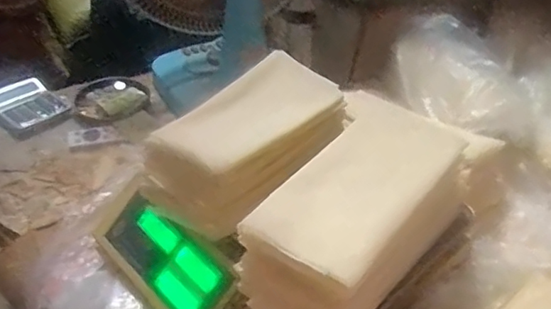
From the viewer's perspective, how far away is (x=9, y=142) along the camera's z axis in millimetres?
908

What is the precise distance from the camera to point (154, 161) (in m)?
0.575

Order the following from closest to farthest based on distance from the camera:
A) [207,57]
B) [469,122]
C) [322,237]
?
[322,237], [469,122], [207,57]

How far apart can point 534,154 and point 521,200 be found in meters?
0.075

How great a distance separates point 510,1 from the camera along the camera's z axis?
44.37 inches

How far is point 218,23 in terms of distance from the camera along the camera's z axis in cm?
100.4

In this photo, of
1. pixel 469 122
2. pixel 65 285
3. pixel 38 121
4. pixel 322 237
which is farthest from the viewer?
pixel 38 121

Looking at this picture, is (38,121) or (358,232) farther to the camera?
(38,121)

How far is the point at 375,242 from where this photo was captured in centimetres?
46.3

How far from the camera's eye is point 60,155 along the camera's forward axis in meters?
0.898

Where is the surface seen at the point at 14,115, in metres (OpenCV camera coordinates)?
(-0.461, -0.068, 0.940)

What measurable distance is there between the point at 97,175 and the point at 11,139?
192 mm

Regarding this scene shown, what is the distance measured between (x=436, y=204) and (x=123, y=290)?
0.366 metres

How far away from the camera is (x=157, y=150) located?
0.573m

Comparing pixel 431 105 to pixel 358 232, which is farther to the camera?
pixel 431 105

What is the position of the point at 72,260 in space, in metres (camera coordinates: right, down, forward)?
(-0.258, 0.135, 0.687)

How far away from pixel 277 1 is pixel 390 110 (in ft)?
1.522

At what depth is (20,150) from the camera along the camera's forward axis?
0.892 metres

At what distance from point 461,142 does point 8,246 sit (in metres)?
0.608

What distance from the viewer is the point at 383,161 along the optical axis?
1.820 ft

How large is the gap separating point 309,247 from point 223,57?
668mm

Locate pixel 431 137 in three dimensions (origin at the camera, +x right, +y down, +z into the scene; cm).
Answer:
(16.9, -1.8, 60.8)
